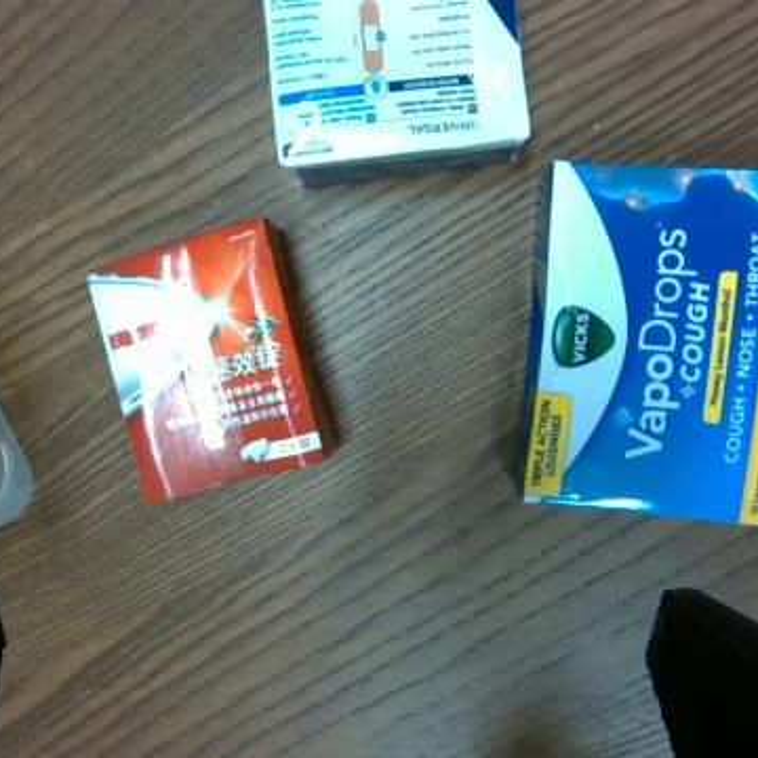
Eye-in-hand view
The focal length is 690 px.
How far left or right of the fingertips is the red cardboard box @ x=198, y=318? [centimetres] 4 left
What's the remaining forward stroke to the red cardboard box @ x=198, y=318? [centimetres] 15
